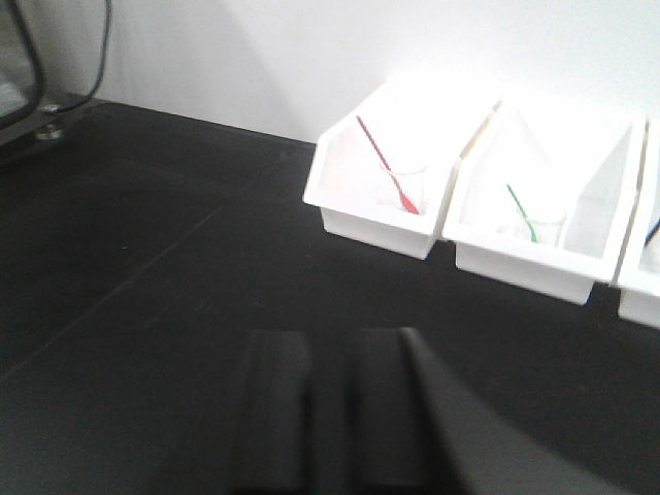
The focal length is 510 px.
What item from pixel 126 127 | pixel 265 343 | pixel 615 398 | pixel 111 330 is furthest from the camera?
pixel 126 127

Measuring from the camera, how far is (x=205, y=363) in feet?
1.513

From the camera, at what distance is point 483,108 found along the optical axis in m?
0.641

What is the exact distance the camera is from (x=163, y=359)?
467 mm

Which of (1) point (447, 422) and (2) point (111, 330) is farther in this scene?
(2) point (111, 330)

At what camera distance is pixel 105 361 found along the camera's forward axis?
467mm

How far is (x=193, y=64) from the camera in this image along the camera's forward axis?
85.6cm

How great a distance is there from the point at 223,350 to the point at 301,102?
17.76 inches

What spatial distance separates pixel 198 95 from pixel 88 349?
53.6cm

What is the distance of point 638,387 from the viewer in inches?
16.77

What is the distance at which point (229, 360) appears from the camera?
1.522 ft

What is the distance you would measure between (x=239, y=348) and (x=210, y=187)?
1.024ft

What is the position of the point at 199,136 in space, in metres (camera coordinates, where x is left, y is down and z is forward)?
(0.223, -0.160, 0.862)

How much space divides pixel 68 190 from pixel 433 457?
30.11 inches

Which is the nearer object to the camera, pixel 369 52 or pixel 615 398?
pixel 615 398

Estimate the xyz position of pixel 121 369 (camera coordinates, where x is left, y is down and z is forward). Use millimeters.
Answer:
(189, 124, 458)

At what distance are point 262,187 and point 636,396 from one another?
496 mm

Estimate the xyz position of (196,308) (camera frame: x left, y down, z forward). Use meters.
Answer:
(0.138, 0.080, 0.520)

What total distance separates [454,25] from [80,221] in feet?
1.746

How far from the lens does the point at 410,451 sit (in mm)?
79

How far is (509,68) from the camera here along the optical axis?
2.043 ft

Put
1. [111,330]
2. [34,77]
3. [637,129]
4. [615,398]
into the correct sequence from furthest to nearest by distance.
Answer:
[34,77] > [637,129] > [111,330] > [615,398]
